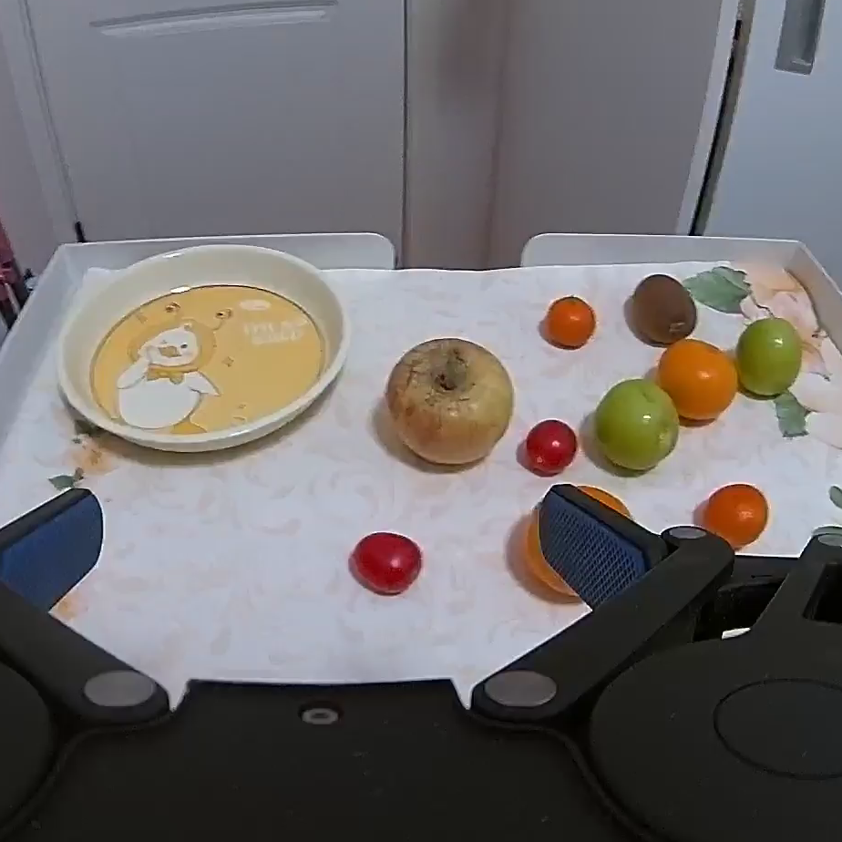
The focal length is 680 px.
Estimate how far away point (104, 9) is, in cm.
117.9
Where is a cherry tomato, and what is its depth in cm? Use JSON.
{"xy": [383, 560], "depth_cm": 32.3}
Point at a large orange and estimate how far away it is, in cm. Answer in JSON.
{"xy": [696, 375], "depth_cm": 38.4}
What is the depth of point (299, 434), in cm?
41.6
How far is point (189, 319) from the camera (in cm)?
49.6
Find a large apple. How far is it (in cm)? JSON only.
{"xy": [448, 396], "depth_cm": 36.1}
